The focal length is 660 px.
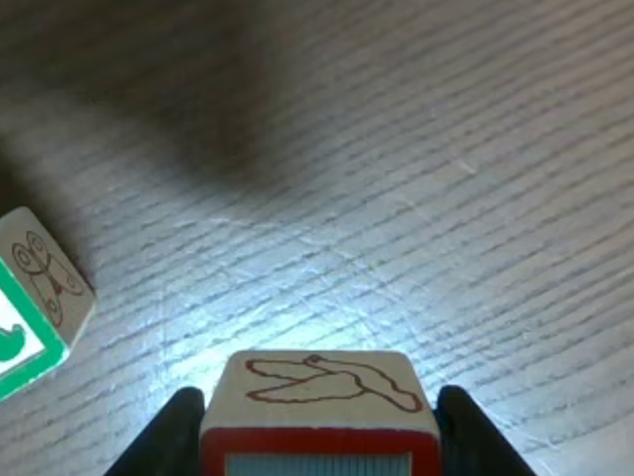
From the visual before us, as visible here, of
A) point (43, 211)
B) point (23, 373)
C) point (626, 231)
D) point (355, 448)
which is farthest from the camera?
point (626, 231)

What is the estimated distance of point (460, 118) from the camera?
16.2cm

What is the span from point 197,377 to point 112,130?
66mm

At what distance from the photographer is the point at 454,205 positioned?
167mm

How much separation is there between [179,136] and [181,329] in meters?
0.048

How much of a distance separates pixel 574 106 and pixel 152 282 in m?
0.114

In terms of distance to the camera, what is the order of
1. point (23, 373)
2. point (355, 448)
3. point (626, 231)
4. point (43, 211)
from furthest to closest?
point (626, 231) > point (43, 211) > point (23, 373) > point (355, 448)

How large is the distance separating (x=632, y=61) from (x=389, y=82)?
63 millimetres

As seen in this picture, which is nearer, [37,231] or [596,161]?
[37,231]

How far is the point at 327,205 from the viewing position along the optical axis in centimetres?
16.3

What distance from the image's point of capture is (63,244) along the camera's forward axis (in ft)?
0.514

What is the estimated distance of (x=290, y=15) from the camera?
0.492ft

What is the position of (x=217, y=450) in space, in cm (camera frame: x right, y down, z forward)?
(-1.1, 2.4, 7.5)

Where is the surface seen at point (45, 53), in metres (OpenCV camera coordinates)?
(-0.061, -0.042, 0.145)

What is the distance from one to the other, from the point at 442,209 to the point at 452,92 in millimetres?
29

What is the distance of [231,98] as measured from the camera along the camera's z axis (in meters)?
0.153

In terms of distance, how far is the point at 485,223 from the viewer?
170mm

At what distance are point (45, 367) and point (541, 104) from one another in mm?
129

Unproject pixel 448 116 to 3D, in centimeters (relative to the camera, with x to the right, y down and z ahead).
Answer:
(3.2, -3.0, 16.1)

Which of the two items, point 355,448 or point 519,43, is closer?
point 355,448

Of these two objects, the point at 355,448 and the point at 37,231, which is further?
the point at 37,231

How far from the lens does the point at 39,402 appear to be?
0.166 meters

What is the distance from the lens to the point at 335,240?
0.543 feet
